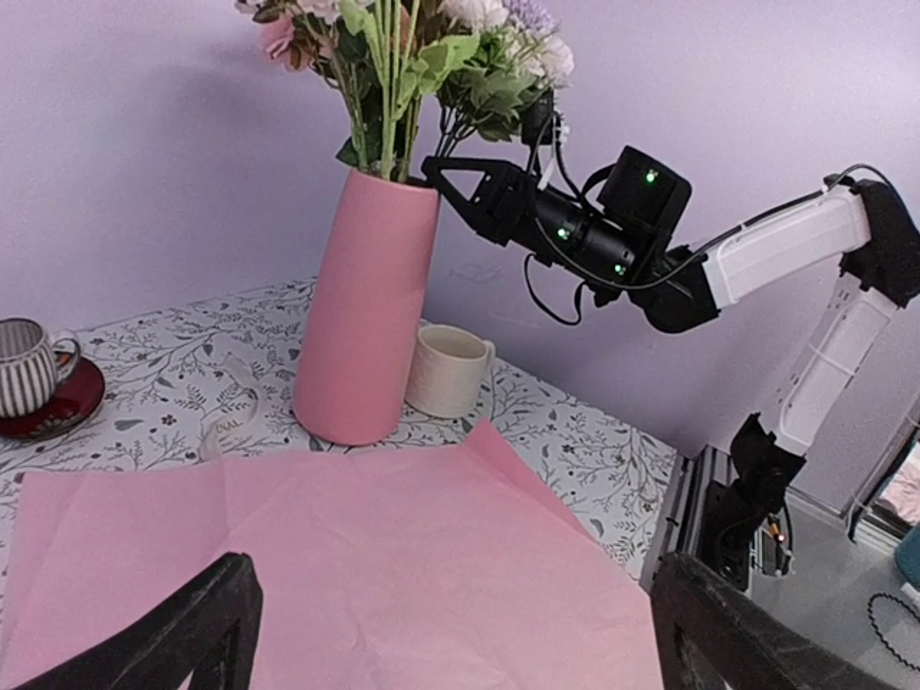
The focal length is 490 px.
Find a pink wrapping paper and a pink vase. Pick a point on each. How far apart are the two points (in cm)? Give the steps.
Pink wrapping paper: at (429, 568), depth ~ 38.5 cm
Pink vase: at (365, 312), depth ~ 43.8 cm
Difference in the image plane ~ 22.6 cm
Depth difference = 43.8 - 38.5 = 5.3 cm
Distance = sqrt(difference in the image plane**2 + depth difference**2) = sqrt(22.6**2 + 5.3**2) = 23.2 cm
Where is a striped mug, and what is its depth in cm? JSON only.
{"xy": [30, 370], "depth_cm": 33.8}
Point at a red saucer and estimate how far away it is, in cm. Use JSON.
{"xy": [78, 396], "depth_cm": 40.6}
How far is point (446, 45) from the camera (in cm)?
31.1
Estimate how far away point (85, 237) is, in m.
0.480
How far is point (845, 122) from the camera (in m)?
0.493
